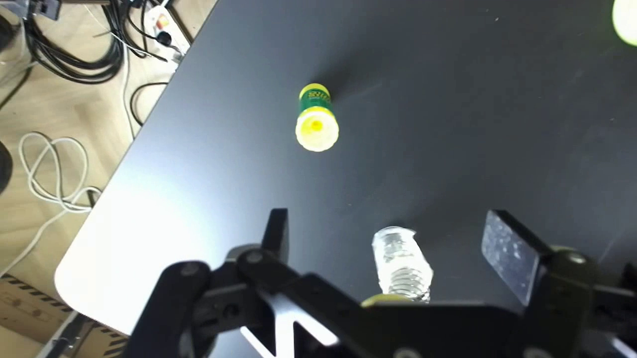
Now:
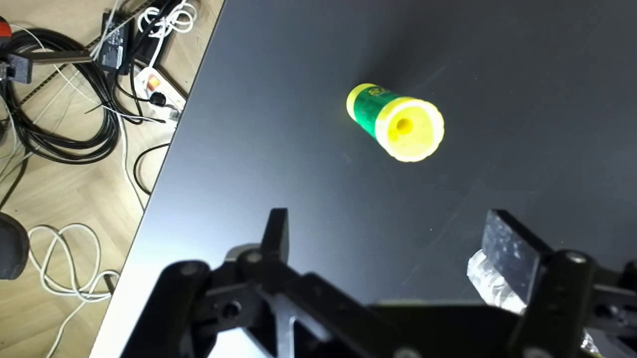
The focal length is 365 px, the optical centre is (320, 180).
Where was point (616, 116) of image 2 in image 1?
[506, 148]
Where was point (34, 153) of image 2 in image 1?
[39, 63]
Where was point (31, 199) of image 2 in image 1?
[30, 106]
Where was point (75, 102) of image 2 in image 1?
[86, 23]
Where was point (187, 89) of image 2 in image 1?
[193, 35]
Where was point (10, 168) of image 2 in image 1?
[15, 73]
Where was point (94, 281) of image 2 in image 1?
[78, 194]
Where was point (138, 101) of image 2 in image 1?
[145, 37]
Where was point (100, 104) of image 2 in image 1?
[109, 31]
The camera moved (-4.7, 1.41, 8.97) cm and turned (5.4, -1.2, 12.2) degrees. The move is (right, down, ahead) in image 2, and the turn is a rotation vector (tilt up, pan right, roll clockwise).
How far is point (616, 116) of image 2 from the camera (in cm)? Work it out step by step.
Match in image 1: (506, 148)
Lens distortion: small
Without the rotation = (506, 148) rotated by (-5.4, 1.2, -12.2) degrees = (507, 143)
Disparity in x = 507 - 616 = -109 px
Pixels from centre = 507 - 320 = 187 px
Depth = (focal length × move right - pixels from centre × move ahead) / disparity = (365 × (-4.7) - 187 × 8.97) / (-109) = (-1715.5 - 1677.39) / (-109) = -3392.89 / (-109) = 31.1 cm
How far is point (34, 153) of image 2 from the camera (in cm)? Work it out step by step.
Match in image 1: (39, 63)
Lens distortion: small
Without the rotation = (39, 63) rotated by (-5.4, 1.2, -12.2) degrees = (42, 160)
Disparity in x = 42 - 34 = 8 px, too small to triangulate
Depth ≈ 101.2 cm
